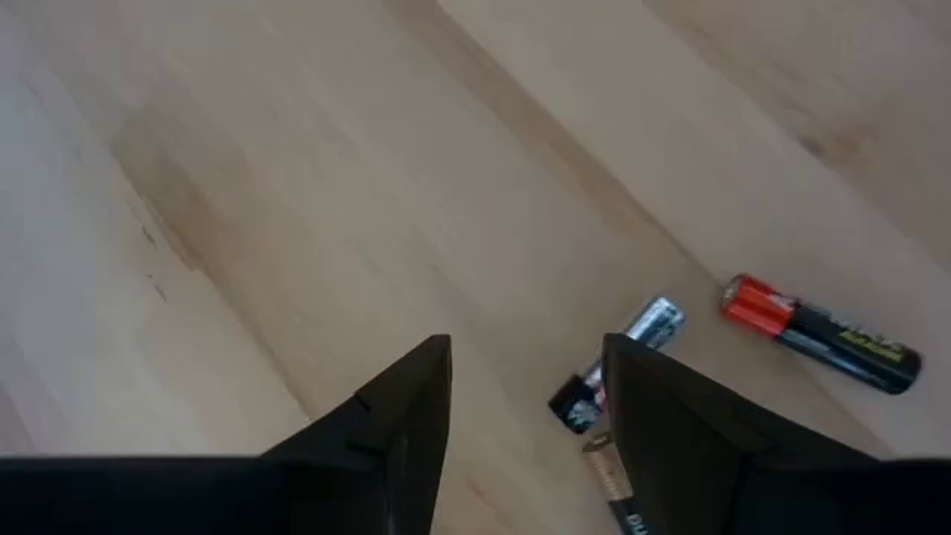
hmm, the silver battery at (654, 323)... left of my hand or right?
right

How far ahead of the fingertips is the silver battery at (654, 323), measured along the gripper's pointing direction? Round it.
3 centimeters

